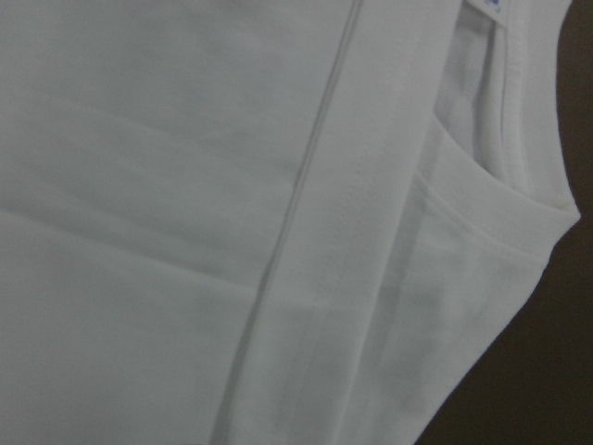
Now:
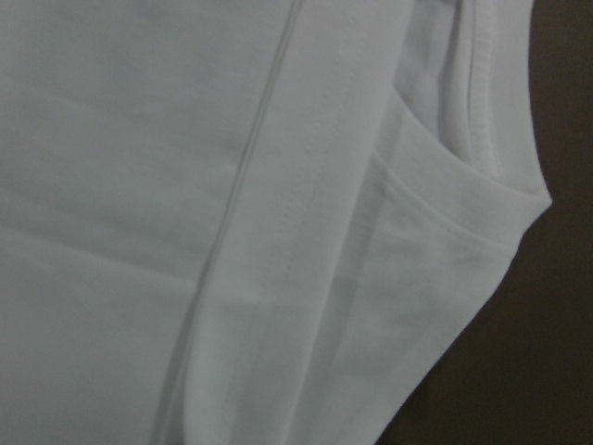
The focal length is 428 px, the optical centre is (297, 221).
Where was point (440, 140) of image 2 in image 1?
[476, 159]
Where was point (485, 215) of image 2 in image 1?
[518, 228]
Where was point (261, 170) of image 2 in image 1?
[315, 187]
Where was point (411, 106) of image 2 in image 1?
[449, 128]
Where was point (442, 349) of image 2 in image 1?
[479, 353]
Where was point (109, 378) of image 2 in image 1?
[181, 375]
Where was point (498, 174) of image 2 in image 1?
[529, 191]
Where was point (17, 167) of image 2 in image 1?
[104, 186]
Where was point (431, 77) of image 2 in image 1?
[467, 102]
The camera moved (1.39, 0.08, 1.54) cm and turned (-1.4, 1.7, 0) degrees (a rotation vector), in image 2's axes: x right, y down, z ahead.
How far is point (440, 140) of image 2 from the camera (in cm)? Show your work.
In image 1: (476, 159)
Lens distortion: small
Without the rotation = (476, 159) rotated by (1.4, -1.7, 0) degrees = (462, 149)
Disparity in x = 462 − 440 = 22 px
Pixels from centre = 462 − 297 = 165 px
Depth = (focal length × move right − pixels from centre × move ahead) ÷ disparity = (428 × 1.39 − 165 × 1.54) ÷ 22 = (594.92 − 254.1) ÷ 22 = 340.82 ÷ 22 = 15.5 cm
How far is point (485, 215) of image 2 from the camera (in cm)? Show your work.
In image 1: (518, 228)
Lens distortion: small
Without the rotation = (518, 228) rotated by (1.4, -1.7, 0) degrees = (502, 218)
Disparity in x = 502 − 485 = 17 px
Pixels from centre = 502 − 297 = 205 px
Depth = (focal length × move right − pixels from centre × move ahead) ÷ disparity = (428 × 1.39 − 205 × 1.54) ÷ 17 = (594.92 − 315.7) ÷ 17 = 279.22 ÷ 17 = 16.4 cm
